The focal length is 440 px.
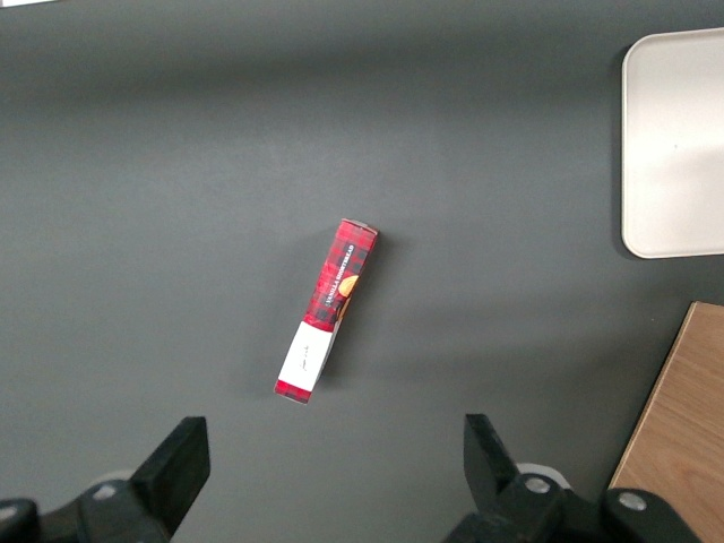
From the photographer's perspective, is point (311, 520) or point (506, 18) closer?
point (506, 18)

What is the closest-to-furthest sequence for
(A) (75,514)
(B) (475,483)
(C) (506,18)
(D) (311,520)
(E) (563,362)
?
(A) (75,514) → (B) (475,483) → (C) (506,18) → (E) (563,362) → (D) (311,520)

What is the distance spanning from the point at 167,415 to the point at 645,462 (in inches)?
24.70

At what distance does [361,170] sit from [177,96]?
0.809ft

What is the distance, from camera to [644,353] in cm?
56.6

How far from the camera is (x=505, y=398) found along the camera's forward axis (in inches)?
22.93

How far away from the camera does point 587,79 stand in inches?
20.69

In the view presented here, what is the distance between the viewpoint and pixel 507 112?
20.98 inches

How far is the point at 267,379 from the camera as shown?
59.1cm

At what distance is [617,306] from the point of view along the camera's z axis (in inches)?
22.00

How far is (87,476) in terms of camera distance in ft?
2.044

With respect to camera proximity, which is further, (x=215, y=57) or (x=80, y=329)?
(x=80, y=329)

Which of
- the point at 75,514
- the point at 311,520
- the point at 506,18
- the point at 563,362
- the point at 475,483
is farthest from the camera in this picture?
the point at 311,520

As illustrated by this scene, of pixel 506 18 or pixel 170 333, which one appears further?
pixel 170 333

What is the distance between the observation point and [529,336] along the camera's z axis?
568 mm

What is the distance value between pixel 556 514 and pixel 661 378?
1.911 ft

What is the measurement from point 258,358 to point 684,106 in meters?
0.619

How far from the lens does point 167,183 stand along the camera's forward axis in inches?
21.95

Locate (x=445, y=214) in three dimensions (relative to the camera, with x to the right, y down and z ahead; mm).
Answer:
(100, -79, 551)

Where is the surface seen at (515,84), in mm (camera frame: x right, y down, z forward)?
(181, -234, 528)

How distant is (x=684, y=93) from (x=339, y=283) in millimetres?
474

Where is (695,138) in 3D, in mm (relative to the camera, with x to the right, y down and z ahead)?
(405, -171, 536)

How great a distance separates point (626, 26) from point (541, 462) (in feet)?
1.850
